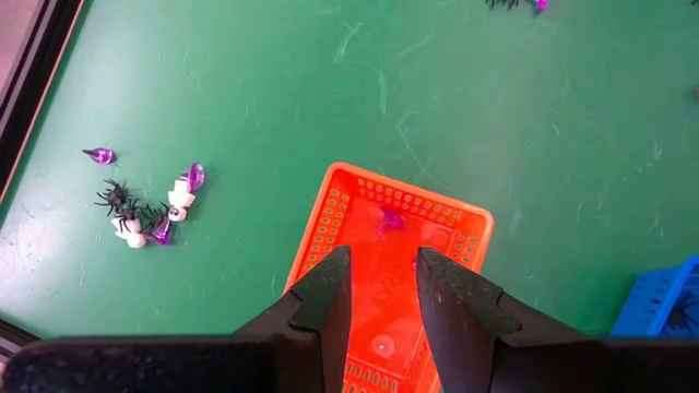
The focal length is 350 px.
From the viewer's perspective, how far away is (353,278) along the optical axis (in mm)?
285

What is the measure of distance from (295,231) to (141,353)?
0.869 feet

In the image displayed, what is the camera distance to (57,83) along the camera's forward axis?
345mm

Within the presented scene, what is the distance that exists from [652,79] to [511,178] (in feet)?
0.425

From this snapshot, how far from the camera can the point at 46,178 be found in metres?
0.338

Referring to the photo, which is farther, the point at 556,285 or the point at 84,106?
the point at 84,106

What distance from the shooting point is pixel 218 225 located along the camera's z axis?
30.9cm

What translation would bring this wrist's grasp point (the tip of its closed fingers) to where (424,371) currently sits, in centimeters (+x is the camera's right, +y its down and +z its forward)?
(3.9, 9.9, 13.2)

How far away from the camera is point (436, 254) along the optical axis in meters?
0.099

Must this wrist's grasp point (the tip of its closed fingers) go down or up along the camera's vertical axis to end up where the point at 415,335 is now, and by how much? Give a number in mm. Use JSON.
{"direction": "down", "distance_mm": 87}

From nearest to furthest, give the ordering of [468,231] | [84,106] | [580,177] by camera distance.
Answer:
[468,231] → [580,177] → [84,106]

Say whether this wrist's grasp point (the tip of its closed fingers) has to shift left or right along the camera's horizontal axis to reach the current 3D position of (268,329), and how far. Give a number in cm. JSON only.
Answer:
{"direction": "left", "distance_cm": 2.4}

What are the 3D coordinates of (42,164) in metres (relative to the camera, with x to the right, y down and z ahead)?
(-0.302, -0.034, 0.340)

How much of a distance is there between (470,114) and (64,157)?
377 millimetres

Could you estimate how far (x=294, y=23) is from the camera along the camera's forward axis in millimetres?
315

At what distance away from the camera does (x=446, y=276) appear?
0.083m

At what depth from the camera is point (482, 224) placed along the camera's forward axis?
0.737 feet

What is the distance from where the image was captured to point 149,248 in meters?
0.316

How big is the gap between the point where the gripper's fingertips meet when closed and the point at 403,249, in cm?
17.5

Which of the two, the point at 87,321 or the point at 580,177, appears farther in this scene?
the point at 87,321

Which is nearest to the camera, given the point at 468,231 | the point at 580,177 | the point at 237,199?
the point at 468,231

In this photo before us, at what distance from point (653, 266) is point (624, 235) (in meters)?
0.030

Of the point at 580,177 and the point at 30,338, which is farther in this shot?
the point at 30,338

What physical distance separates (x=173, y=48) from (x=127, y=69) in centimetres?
5.0

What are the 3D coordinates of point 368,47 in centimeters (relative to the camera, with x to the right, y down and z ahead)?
(1.4, -13.1, 30.3)

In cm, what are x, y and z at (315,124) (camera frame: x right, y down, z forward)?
(-3.2, -6.4, 30.4)

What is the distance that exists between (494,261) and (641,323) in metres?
0.095
